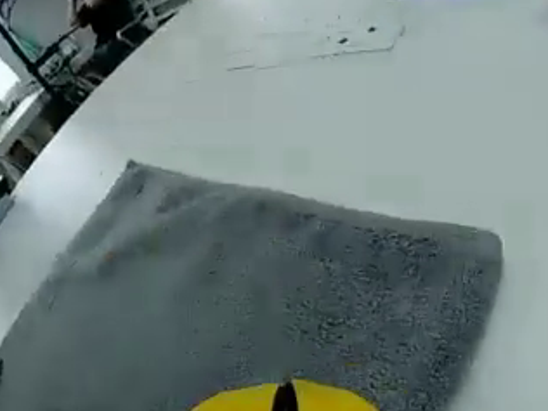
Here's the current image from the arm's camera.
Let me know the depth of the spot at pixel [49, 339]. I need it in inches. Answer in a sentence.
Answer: The z-distance from the camera to the spot at pixel [49, 339] is 10.5 inches.
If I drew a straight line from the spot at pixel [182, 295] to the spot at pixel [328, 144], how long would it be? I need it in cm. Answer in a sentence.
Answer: The estimated distance from the spot at pixel [328, 144] to the spot at pixel [182, 295] is 14.1 centimeters.
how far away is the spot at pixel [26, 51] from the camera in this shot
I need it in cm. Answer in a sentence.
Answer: From where the picture was taken, the spot at pixel [26, 51] is about 148.0 centimeters away.
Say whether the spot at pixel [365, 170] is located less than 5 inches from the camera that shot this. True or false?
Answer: false
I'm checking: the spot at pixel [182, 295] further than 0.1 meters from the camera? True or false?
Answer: true
